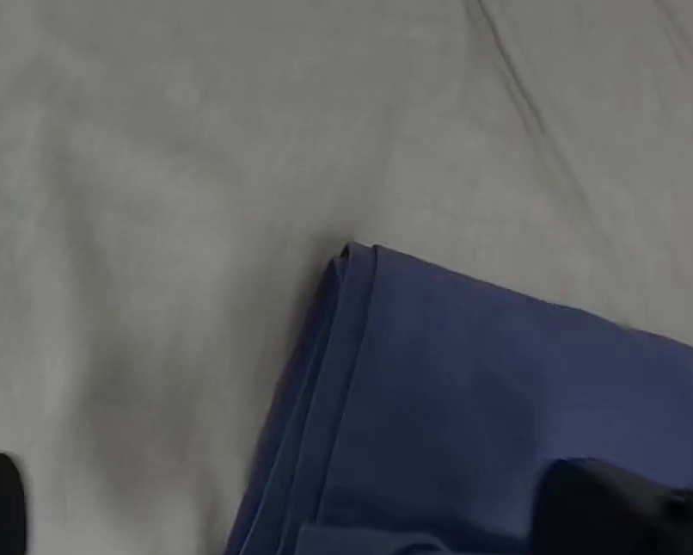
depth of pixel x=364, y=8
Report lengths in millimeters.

271 millimeters

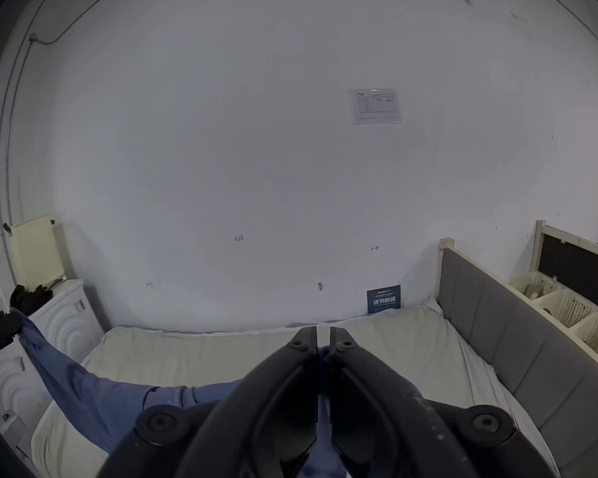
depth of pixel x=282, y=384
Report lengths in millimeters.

66 millimeters

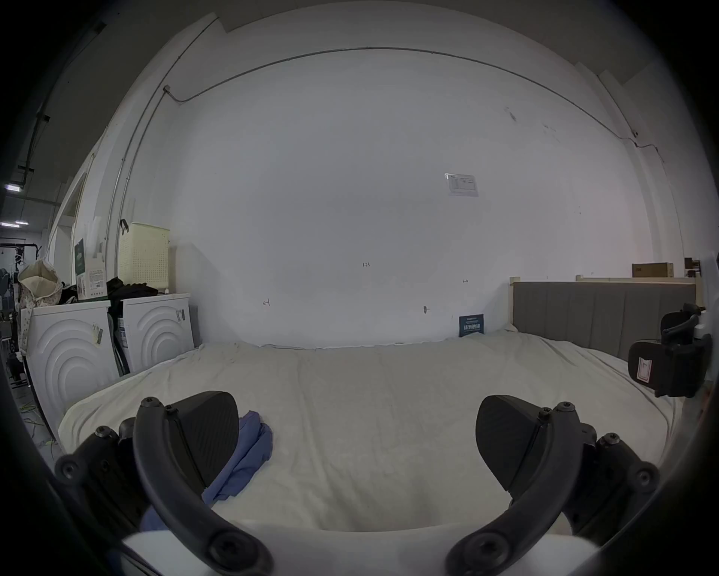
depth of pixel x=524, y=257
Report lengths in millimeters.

1184 millimeters

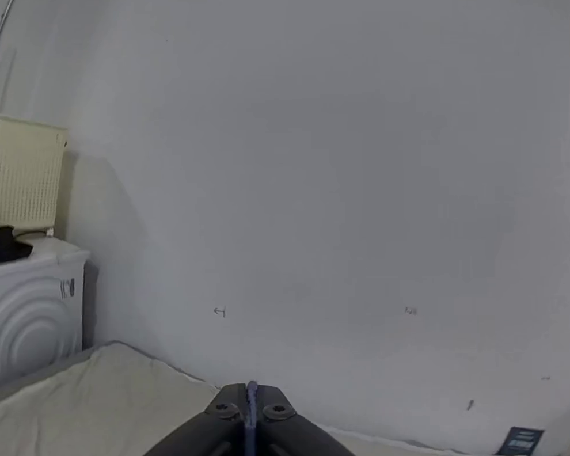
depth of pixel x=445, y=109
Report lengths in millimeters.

1012 millimeters

